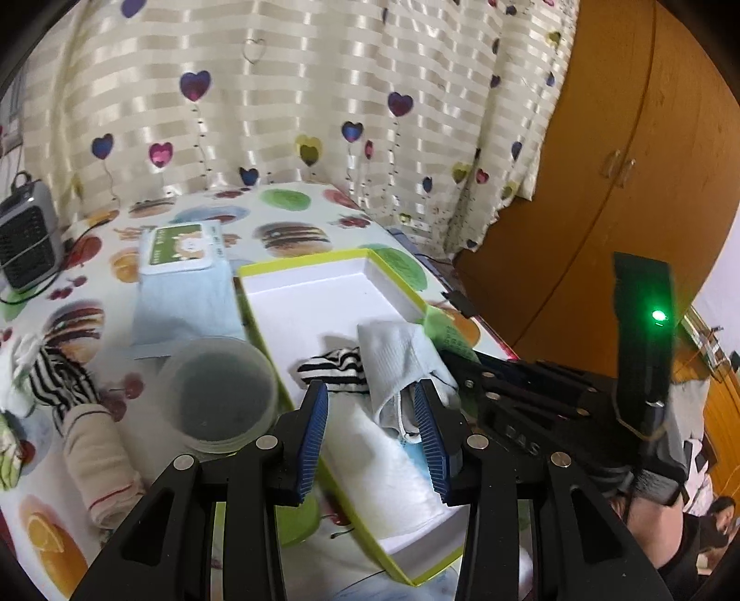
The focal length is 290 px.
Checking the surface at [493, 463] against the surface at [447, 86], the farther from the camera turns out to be the surface at [447, 86].
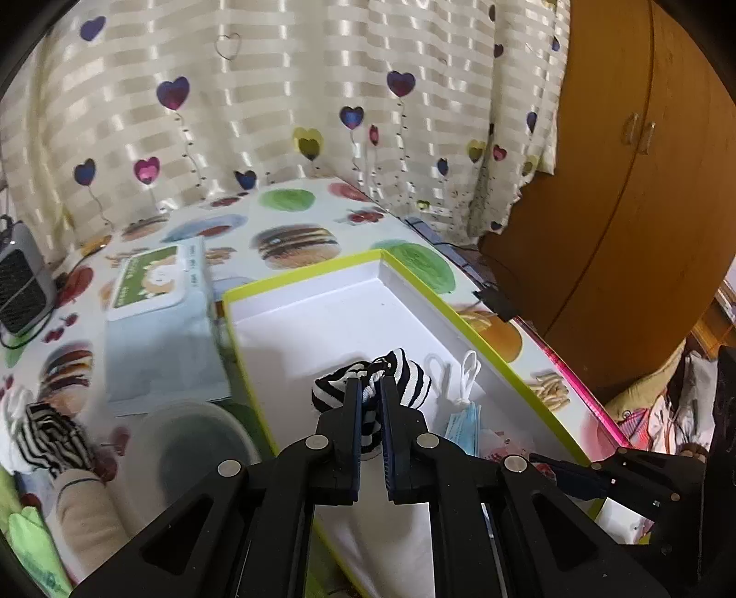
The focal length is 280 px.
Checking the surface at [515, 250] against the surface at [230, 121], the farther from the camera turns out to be the surface at [515, 250].
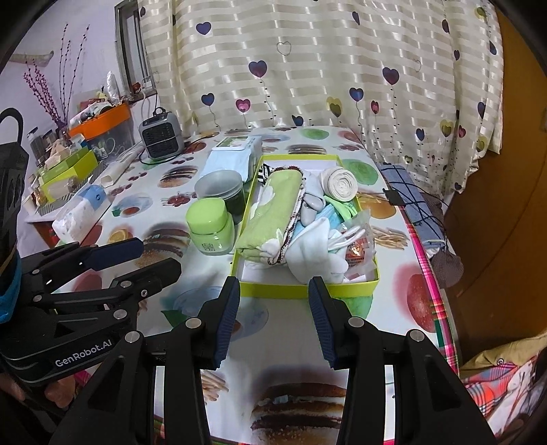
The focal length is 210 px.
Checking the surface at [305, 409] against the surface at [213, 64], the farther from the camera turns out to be the surface at [213, 64].
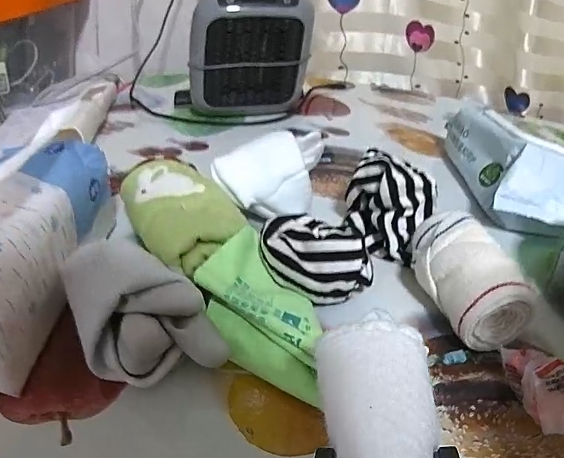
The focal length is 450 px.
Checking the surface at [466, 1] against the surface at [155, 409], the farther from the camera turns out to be the surface at [466, 1].
